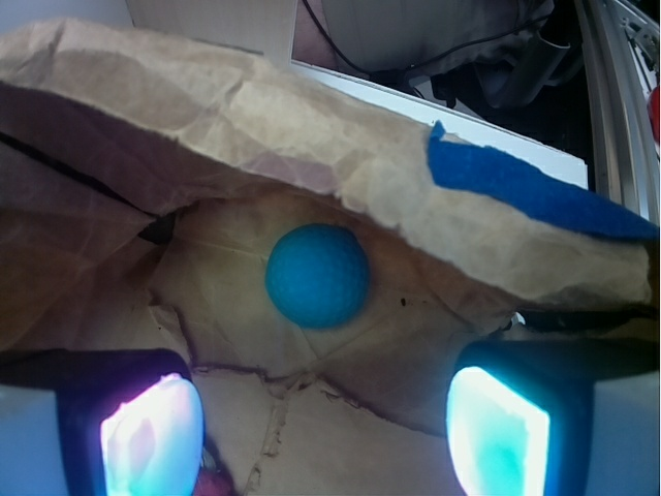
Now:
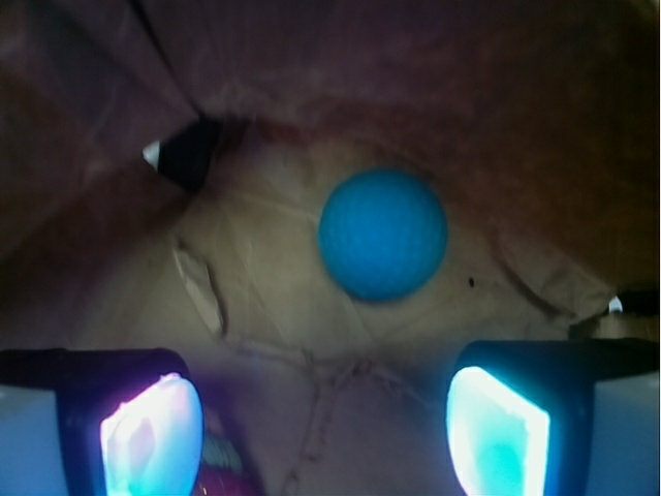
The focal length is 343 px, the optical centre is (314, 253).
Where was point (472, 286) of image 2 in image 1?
[404, 305]
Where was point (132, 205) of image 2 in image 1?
[114, 262]
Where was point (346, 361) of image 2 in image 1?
[295, 377]
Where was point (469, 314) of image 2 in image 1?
[399, 330]
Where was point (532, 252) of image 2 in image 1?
[448, 278]
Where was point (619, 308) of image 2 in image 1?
[522, 321]
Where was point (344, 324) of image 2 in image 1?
[293, 347]
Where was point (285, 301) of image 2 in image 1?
[244, 332]
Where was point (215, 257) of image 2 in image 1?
[185, 300]
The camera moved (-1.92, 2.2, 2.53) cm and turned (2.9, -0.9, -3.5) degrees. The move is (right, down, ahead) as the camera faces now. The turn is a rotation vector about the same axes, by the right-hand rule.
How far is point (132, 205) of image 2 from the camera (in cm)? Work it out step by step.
In image 1: (114, 262)
Lens distortion: small
Corrected for the turn = (114, 262) rotated by (-2.9, 0.9, 3.5) degrees = (120, 267)
Parallax in y = 267 - 205 = 62 px
Pixels from centre = 267 - 253 = 14 px
Depth = (focal length * move down - pixels from centre * move ahead) / parallax = (343 * 2.2 - 14 * 2.53) / 62 = (754.6 - 35.42) / 62 = 719.18 / 62 = 11.6 cm
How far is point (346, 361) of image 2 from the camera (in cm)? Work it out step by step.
In image 1: (295, 377)
Lens distortion: small
Corrected for the turn = (295, 377) rotated by (-2.9, 0.9, 3.5) degrees = (292, 396)
Parallax in x = 292 - 346 = -54 px
Pixels from centre = 292 - 314 = -22 px
Depth = (focal length * move right - pixels from centre * move ahead) / parallax = (343 * (-1.92) - (-22) * 2.53) / (-54) = (-658.56 - (-55.66)) / (-54) = -602.9 / (-54) = 11.2 cm
